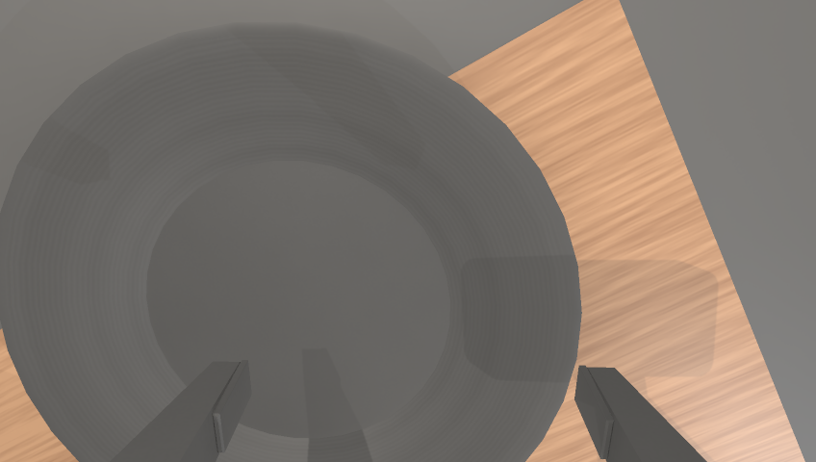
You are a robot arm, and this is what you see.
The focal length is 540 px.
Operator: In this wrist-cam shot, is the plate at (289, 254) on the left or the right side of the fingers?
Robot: Easy: left.
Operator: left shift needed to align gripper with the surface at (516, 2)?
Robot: no
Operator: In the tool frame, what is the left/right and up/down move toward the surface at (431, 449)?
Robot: Move the gripper 0.7 centimetres to the right and 5.8 centimetres down.
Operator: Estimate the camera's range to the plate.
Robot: Roughly 17.8 centimetres from the viewpoint.
